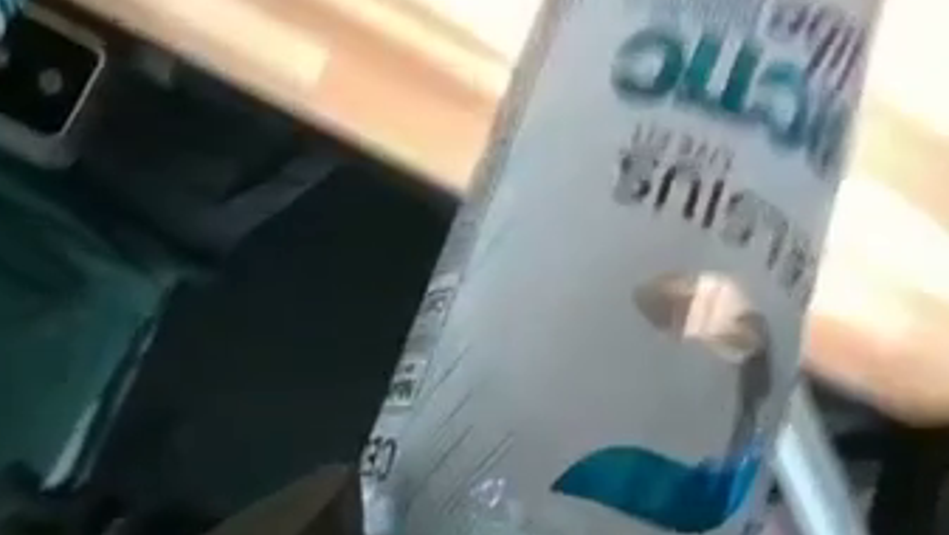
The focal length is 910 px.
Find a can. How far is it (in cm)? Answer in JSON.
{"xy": [598, 367], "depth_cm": 11.7}
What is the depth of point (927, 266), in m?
0.324
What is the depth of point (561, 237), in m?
0.121
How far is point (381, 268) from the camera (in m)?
0.411
